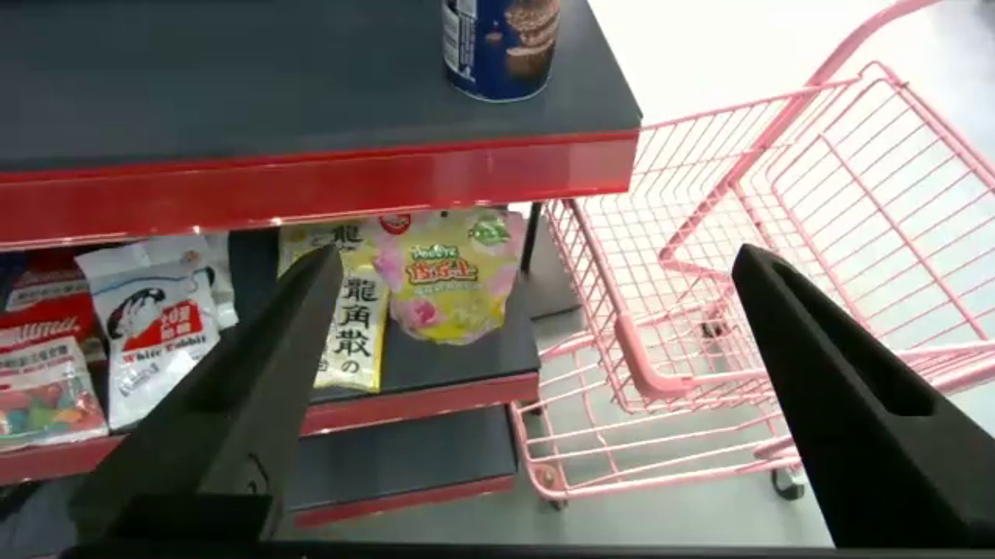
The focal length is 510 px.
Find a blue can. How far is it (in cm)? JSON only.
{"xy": [501, 47], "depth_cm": 26.4}
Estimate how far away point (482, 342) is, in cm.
66.7
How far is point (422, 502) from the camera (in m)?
0.976
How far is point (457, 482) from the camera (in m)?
0.958
